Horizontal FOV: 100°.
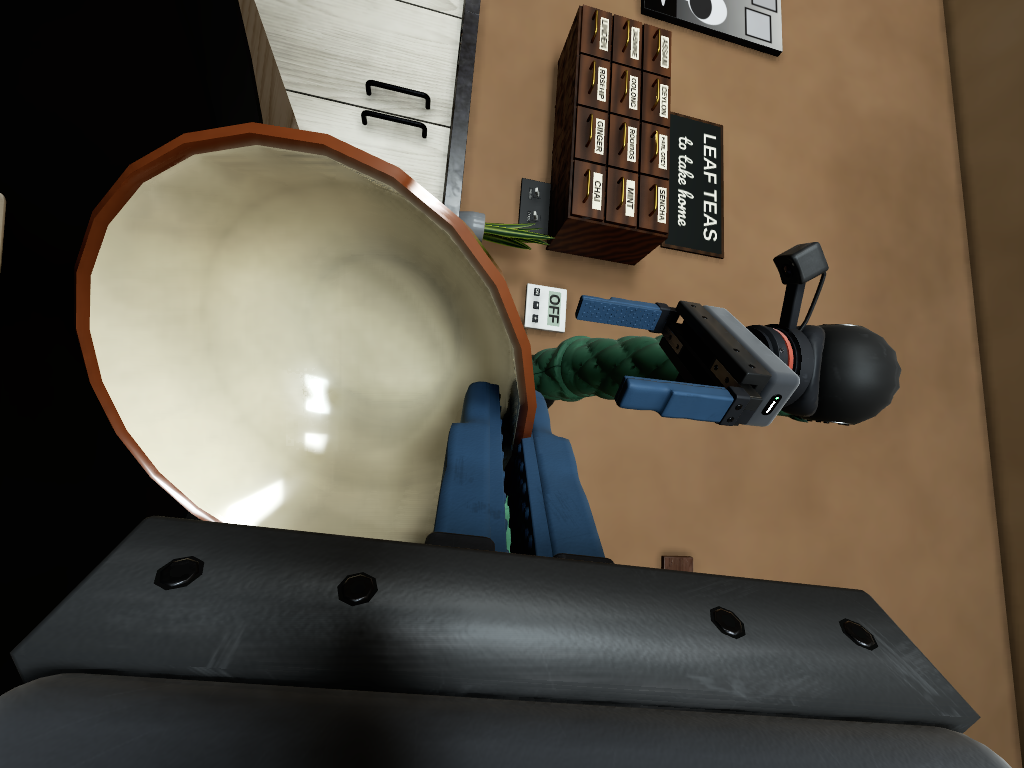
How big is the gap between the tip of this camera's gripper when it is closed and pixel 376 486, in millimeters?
64

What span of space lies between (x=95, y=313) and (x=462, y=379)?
0.111 meters

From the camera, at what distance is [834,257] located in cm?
164.9

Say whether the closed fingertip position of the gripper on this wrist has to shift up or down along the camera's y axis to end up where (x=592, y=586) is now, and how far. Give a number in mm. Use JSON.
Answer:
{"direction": "down", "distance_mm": 20}

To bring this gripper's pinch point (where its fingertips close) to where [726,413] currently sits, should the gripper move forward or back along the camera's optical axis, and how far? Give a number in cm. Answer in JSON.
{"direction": "forward", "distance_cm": 13.8}

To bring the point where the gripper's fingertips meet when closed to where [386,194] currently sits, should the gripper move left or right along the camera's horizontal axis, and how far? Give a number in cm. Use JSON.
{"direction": "left", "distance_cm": 3.5}

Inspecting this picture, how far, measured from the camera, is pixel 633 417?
4.484 ft

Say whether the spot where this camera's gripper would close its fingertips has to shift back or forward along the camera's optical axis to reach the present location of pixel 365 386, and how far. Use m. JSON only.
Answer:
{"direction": "forward", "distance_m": 0.035}

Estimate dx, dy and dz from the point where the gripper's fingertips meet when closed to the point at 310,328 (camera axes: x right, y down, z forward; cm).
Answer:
(-8.0, -3.2, 2.7)

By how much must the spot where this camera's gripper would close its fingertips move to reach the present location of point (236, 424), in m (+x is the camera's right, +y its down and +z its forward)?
(-0.101, 0.006, 0.013)

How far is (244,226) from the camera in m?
0.143

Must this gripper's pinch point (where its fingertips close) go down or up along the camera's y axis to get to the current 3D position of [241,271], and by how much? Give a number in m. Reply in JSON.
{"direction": "up", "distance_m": 0.049}

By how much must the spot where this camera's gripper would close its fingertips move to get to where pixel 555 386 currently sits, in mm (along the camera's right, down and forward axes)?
(70, -5, 513)

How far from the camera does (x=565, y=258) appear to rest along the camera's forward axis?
4.567 feet

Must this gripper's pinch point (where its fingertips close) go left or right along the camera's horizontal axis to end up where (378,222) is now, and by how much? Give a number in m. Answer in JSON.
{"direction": "left", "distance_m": 0.042}

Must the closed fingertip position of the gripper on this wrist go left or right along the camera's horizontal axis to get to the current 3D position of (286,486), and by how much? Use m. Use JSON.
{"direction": "left", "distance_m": 0.082}

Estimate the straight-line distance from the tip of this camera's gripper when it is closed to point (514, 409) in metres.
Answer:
0.025

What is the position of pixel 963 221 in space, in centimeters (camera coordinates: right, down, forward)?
(191.0, -68.7, 183.9)

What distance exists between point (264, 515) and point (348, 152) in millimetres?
124

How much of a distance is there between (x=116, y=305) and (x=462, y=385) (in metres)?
0.109
